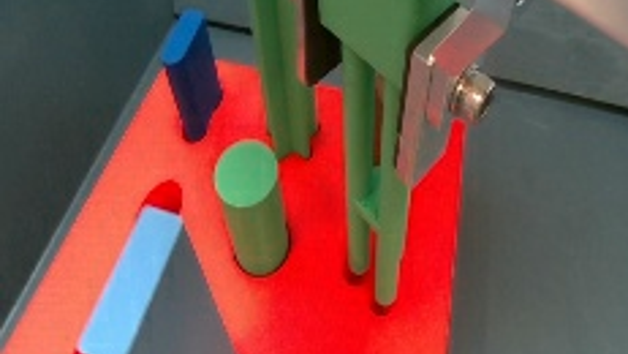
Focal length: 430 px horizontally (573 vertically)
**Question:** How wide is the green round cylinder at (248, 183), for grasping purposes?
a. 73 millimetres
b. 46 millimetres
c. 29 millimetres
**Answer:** c. 29 millimetres

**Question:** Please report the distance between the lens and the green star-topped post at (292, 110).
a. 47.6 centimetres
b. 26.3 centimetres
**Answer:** b. 26.3 centimetres

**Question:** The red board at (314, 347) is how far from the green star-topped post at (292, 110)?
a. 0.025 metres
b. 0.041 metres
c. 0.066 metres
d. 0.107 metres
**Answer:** d. 0.107 metres

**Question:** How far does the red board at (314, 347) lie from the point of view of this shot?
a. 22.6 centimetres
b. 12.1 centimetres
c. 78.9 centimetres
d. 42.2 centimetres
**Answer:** a. 22.6 centimetres

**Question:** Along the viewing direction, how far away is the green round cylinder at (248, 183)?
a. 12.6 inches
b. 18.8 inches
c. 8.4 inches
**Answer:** c. 8.4 inches

